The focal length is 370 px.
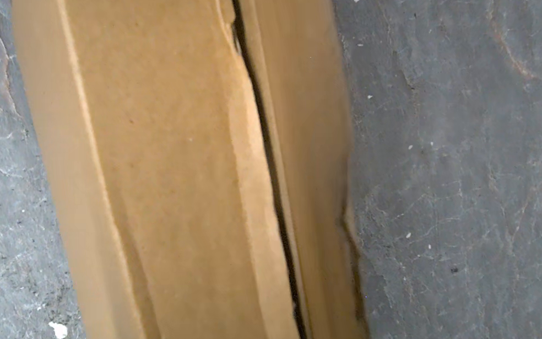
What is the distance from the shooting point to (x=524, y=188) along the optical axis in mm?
400

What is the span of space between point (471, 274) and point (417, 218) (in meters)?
0.086

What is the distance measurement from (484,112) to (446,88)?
0.051 metres

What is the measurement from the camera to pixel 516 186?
1.297 feet

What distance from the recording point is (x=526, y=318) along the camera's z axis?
0.403 m

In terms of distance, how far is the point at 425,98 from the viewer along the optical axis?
0.347 metres

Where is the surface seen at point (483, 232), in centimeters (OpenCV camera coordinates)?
(20.3, 5.9, 37.6)

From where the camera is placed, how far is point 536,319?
16.12 inches

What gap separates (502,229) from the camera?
388mm

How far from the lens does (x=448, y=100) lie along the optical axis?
0.358 metres

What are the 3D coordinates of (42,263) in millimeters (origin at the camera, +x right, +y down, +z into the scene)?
(-144, 56, 219)

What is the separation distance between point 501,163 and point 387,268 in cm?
16.0

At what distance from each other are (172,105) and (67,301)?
205 millimetres

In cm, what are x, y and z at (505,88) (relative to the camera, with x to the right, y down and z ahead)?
(22.4, -7.1, 38.7)

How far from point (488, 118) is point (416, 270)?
0.155 meters

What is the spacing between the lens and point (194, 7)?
0.259 ft

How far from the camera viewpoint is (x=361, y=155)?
31.9 centimetres
